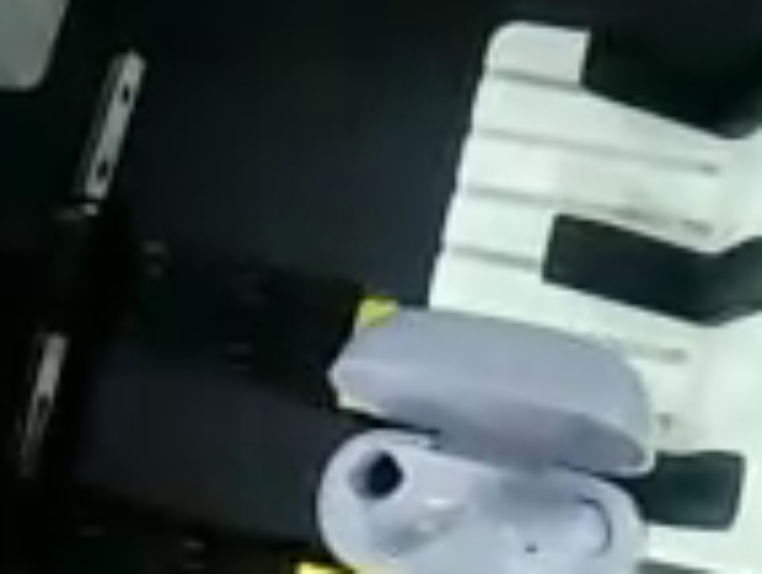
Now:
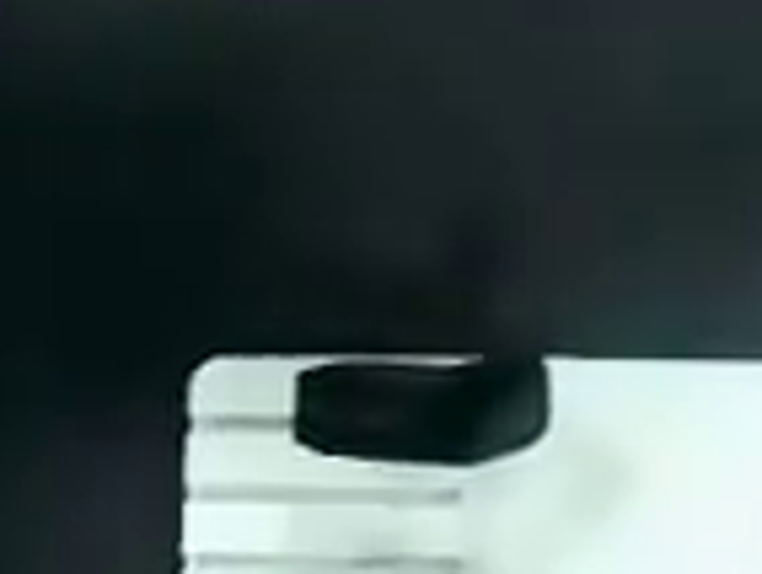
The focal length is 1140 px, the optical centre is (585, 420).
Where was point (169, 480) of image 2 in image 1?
[456, 118]
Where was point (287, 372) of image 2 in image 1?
[577, 40]
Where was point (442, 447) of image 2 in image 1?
[710, 114]
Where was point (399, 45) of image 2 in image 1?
out of view
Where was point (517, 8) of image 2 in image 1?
out of view
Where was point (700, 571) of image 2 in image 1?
out of view
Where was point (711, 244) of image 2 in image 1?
out of view
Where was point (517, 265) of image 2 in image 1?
out of view
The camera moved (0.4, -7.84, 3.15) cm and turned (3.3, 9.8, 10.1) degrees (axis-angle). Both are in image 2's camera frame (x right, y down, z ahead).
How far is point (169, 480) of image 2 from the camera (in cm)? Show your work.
In image 1: (456, 118)
Lens distortion: too large to triangulate
Estimated depth ≈ 31.3 cm
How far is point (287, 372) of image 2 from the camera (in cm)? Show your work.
In image 1: (577, 40)
Lens distortion: too large to triangulate
Estimated depth ≈ 31.3 cm
